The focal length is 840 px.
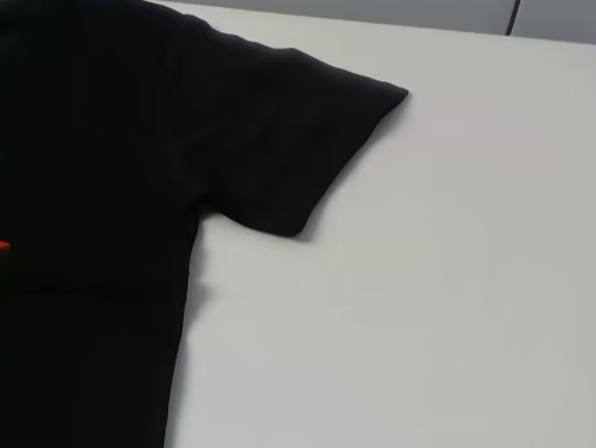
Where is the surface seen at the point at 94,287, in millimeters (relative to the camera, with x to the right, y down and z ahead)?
(-114, 35, 465)

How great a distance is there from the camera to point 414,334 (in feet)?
1.519

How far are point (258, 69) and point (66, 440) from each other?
320mm

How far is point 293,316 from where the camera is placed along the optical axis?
466 mm

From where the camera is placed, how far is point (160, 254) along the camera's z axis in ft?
1.599

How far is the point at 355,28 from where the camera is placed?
0.673m

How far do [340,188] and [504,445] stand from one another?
7.63 inches

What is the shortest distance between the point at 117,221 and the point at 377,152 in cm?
18.0

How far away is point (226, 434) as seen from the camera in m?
0.411

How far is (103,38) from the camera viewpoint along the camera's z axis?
0.633m

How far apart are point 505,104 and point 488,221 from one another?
0.399 feet

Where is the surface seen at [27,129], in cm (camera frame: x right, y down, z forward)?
(-18.0, -6.2, 55.7)

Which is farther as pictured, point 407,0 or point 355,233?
point 407,0

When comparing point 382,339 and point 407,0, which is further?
point 407,0

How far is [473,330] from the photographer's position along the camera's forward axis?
18.44 inches

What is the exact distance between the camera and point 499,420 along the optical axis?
42.9 cm

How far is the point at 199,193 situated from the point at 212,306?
0.089 m

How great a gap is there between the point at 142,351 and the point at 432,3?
444 millimetres

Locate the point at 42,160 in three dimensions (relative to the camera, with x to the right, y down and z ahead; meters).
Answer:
(-0.163, -0.040, 0.536)

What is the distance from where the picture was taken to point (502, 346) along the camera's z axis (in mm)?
463
